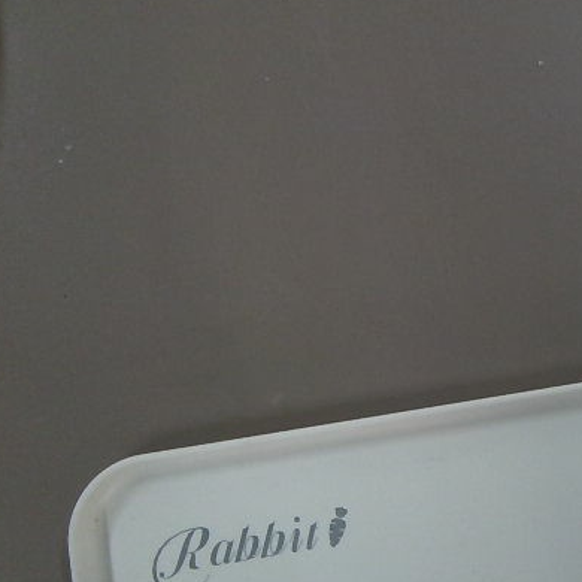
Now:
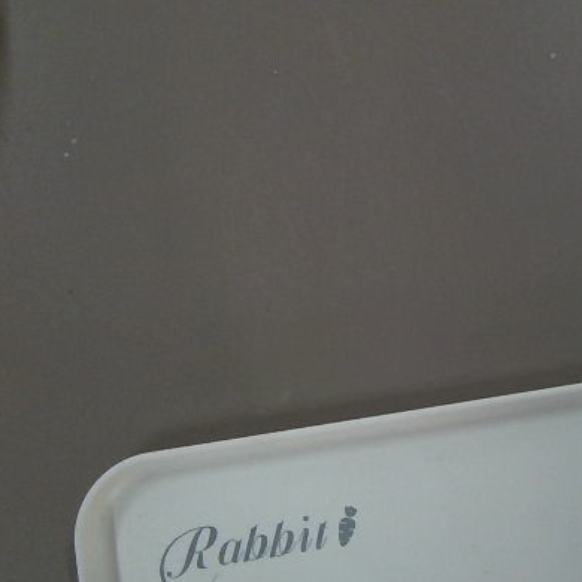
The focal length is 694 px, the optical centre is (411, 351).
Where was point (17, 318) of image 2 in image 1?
[12, 322]
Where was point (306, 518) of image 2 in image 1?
[297, 519]
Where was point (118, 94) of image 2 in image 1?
[113, 102]
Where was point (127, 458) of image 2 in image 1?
[121, 460]
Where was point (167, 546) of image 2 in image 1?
[160, 547]
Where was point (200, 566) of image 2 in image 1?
[192, 566]
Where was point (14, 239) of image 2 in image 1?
[9, 244]
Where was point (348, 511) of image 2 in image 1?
[338, 511]
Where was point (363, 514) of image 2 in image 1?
[353, 514]
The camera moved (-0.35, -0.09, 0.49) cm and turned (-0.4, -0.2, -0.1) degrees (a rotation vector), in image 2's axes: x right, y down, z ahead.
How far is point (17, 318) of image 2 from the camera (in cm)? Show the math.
Same point in image 1: (12, 322)
Lens distortion: small
Without the rotation = (12, 322) rotated by (0.4, 0.2, 0.1) degrees = (15, 317)
Parallax in x = 15 - 17 = -2 px, too small to triangulate
Depth by eye ~ 30.9 cm
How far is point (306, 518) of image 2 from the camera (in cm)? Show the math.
Same point in image 1: (297, 519)
Lens distortion: small
Without the rotation = (297, 519) rotated by (0.4, 0.2, 0.1) degrees = (299, 514)
Parallax in x = 299 - 306 = -7 px, too small to triangulate
Depth by eye ~ 30.2 cm
